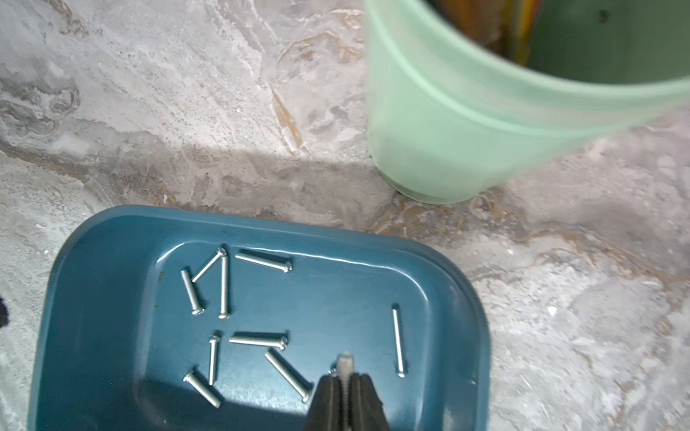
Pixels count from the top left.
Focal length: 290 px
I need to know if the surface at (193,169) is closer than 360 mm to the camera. Yes.
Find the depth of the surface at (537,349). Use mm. 199 mm.
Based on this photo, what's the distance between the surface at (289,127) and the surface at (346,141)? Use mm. 46 mm.
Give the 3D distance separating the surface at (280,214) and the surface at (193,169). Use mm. 81 mm.
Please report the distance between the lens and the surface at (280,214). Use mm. 227 mm.
